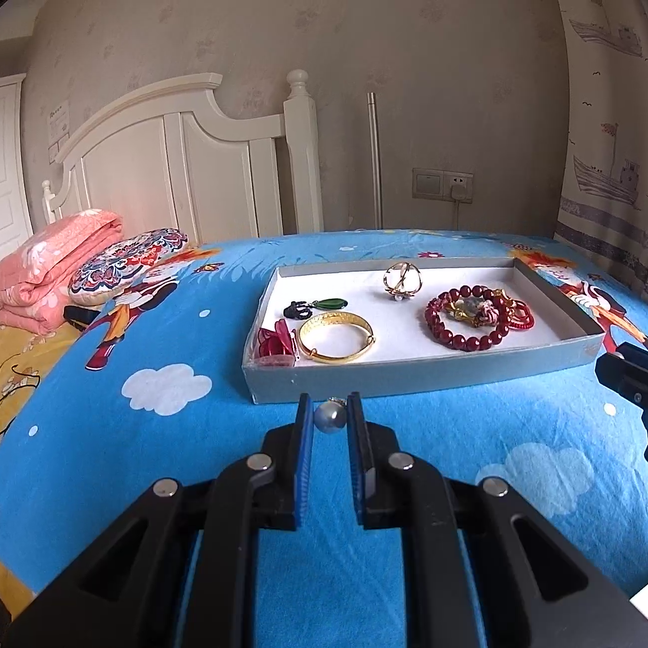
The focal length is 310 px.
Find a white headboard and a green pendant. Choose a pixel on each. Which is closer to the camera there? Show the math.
White headboard: at (182, 164), depth: about 83.6 cm
Green pendant: at (327, 303), depth: about 30.2 cm
Compare the depths: 30.2 < 83.6
Closer to the camera: green pendant
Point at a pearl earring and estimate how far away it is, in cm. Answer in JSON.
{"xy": [329, 417], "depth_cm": 11.3}
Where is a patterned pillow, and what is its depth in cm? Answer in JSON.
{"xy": [130, 260], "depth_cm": 61.0}
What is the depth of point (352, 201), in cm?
84.9
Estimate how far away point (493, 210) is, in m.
0.762
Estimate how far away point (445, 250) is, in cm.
44.8
